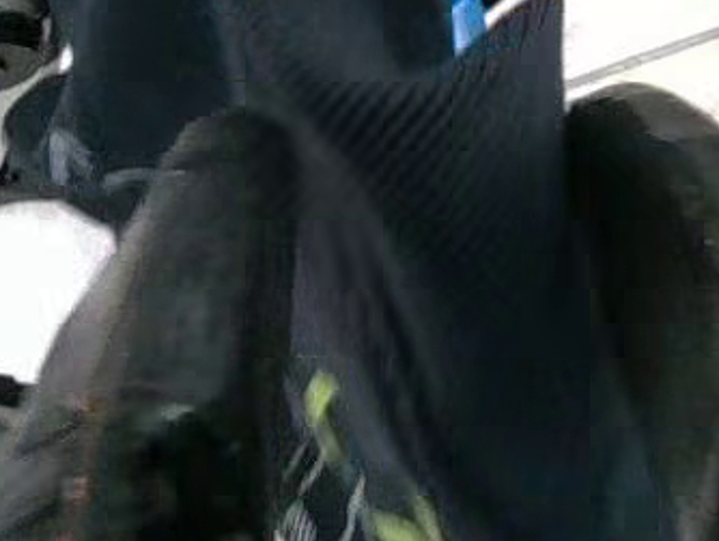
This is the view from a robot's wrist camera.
(1) Which is farther from the spot the photo was taken from, the point at x=425, y=126 or the point at x=26, y=50?
Solution: point at x=26, y=50
(2) the depth at the point at x=315, y=54? Answer in millimeters.
Solution: 79
(3) Can you tell how far the point at x=485, y=251 is from the camera? Answer in millimeters.
Solution: 83
(4) Find the depth of the point at x=528, y=317. Answer in millimeters.
Solution: 89
